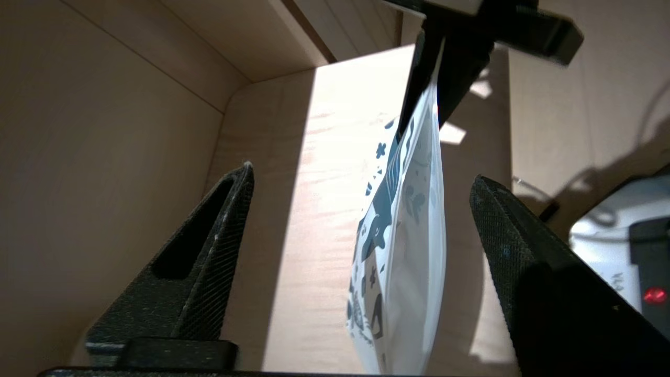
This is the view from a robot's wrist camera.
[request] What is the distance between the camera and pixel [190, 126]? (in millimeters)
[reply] 437 mm
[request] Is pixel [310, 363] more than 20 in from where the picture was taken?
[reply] Nope
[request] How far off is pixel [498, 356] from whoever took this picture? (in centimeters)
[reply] 24.8 cm
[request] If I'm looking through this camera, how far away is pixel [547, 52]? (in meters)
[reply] 0.151 m
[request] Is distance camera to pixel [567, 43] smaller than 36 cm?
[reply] Yep
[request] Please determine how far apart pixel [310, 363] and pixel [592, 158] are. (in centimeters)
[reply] 96.8 cm
